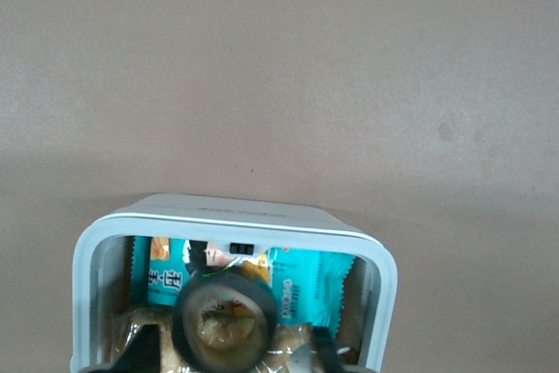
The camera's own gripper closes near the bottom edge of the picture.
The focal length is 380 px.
How far is the bin at pixel column 381, row 289 laterally from where the fingertips are (metres)? Reply in plain English. -> 0.067 m to the right to line up with the bin at pixel column 381, row 289.
The bin at pixel column 381, row 289: does the gripper go up or down in its camera picture to point straight at it? Reply in plain English. -> Looks like up.
Let me know the depth of the bin at pixel column 381, row 289. In metres, please. Reply in plain English. -> 0.171 m or so.
